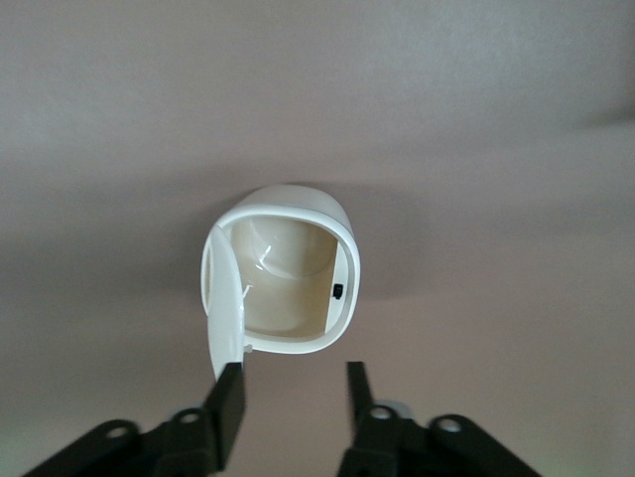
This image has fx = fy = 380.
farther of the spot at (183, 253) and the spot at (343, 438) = spot at (343, 438)
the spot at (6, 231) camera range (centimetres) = 45.6
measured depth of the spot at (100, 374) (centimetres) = 51.9
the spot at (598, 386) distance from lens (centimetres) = 49.8
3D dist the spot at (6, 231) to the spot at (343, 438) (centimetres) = 51.3
